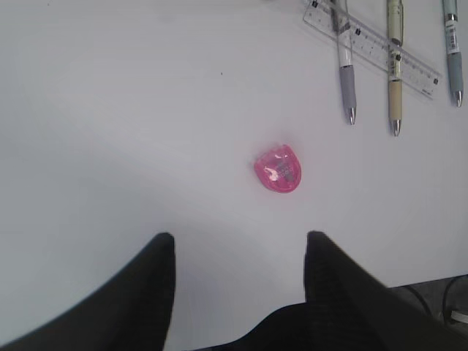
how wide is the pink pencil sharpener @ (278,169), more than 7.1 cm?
no
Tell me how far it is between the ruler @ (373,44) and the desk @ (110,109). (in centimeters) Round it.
25
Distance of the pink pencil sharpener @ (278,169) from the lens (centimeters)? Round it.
32
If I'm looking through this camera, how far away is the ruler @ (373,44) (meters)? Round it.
0.35
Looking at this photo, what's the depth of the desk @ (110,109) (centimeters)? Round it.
29
